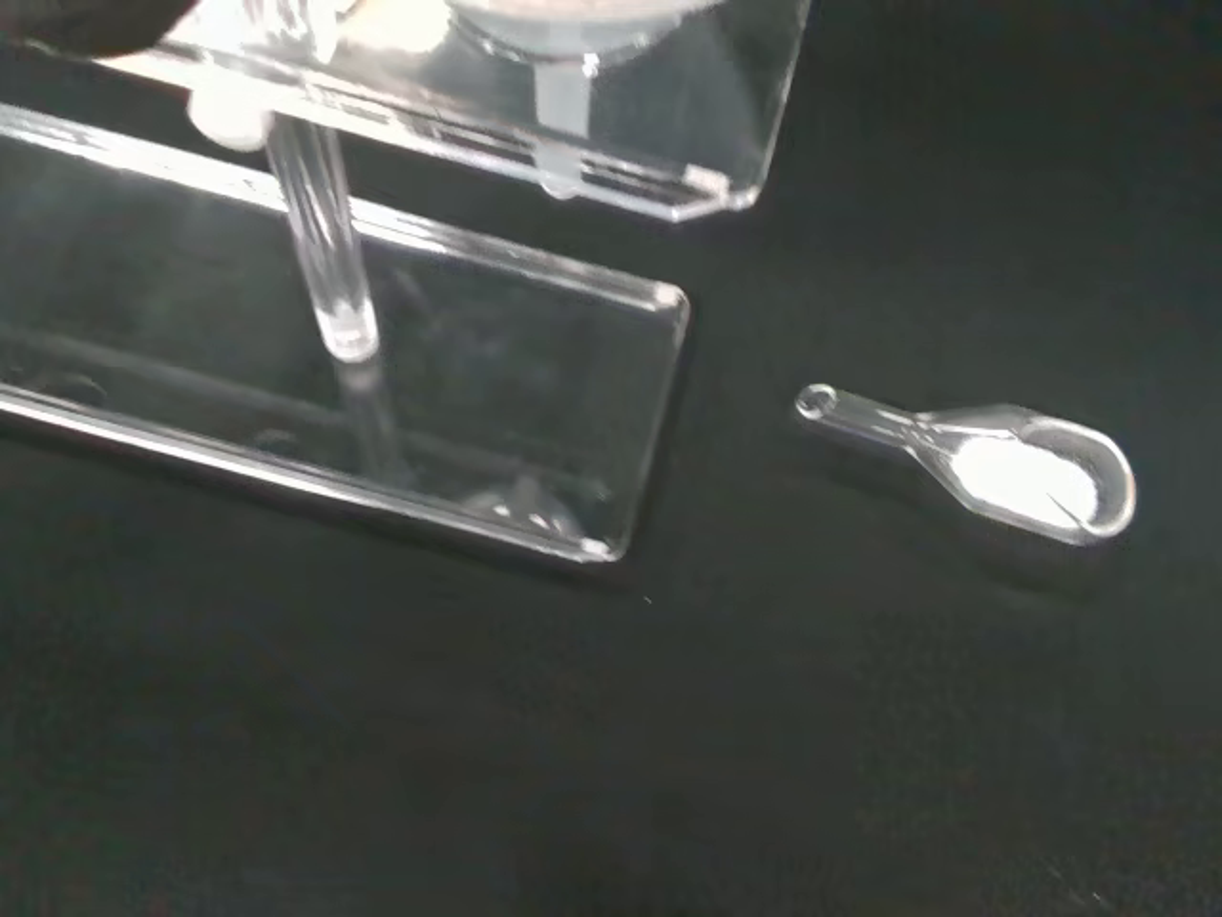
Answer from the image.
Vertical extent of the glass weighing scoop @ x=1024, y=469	2 cm
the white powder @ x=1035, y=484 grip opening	2 cm
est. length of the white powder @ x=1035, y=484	5 cm
